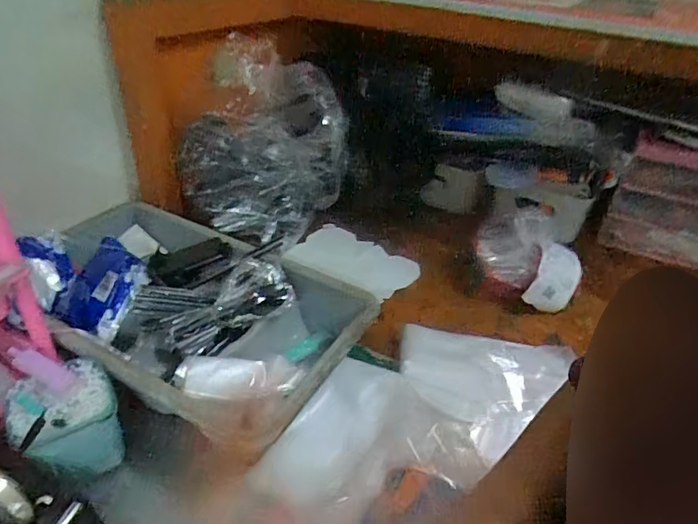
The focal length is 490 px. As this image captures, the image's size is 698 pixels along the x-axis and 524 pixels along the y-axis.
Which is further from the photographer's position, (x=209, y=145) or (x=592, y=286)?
(x=592, y=286)

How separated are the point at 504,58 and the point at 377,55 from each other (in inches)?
11.32

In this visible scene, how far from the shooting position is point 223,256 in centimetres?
75.3

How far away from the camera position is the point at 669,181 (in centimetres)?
92.0

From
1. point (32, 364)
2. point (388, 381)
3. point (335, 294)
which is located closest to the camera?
point (32, 364)

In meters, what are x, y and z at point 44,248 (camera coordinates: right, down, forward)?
(-0.459, -0.020, 0.737)

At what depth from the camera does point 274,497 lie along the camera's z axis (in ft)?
1.784

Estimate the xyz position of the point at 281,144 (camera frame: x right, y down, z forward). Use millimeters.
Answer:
(-110, -191, 798)

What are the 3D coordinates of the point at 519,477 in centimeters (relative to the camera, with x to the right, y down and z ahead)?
(12.2, 15.4, 35.0)

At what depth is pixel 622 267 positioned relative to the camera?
1000 millimetres

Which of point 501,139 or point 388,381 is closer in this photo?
point 388,381

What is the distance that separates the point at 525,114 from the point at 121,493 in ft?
3.125

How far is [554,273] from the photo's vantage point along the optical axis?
823 mm

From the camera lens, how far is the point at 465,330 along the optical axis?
2.606 feet

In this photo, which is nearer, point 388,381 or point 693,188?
point 388,381

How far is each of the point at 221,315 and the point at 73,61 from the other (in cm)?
48.8

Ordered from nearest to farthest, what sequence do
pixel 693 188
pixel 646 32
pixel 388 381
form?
pixel 388 381, pixel 646 32, pixel 693 188

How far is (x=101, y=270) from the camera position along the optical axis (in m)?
0.704

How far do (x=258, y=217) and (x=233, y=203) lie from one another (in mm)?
47

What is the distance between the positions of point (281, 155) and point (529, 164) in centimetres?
50.5

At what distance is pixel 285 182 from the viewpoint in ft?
2.703

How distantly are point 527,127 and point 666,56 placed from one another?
24.7 centimetres

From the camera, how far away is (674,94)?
0.827 m
